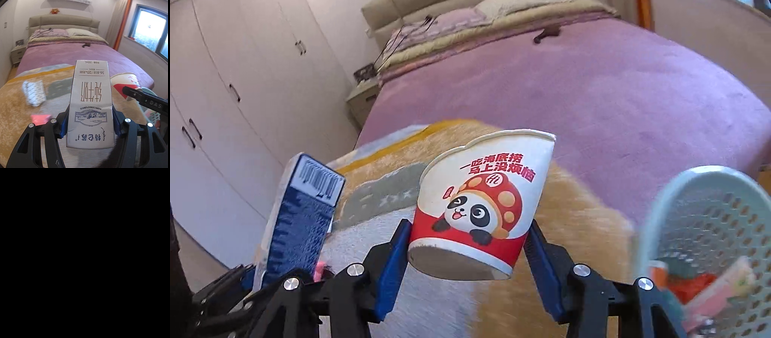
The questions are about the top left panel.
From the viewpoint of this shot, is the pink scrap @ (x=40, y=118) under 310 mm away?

yes

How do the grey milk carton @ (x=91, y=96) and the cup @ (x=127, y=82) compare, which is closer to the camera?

the grey milk carton

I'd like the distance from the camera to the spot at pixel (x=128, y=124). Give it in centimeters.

6.1 cm

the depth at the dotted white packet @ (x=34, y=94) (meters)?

0.190 m

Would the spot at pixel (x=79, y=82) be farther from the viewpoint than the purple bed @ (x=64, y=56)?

no

